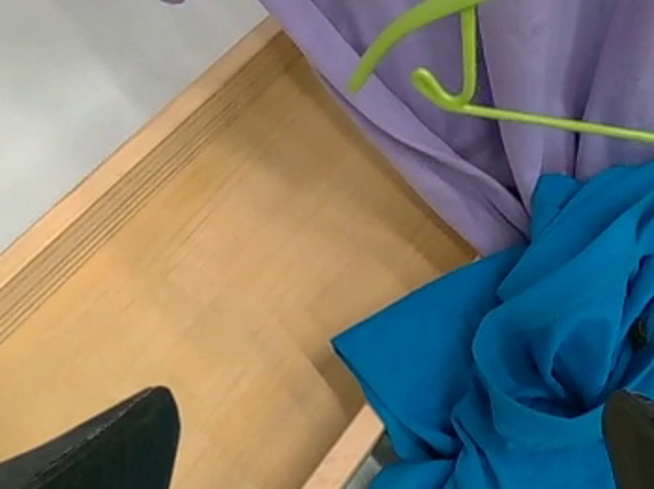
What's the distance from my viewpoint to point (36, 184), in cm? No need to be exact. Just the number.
53

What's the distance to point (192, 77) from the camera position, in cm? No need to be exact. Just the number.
58

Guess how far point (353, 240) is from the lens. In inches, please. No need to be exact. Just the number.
20

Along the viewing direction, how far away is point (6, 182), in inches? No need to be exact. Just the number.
21

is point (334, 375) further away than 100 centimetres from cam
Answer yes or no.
no

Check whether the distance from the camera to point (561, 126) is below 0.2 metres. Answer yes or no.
no

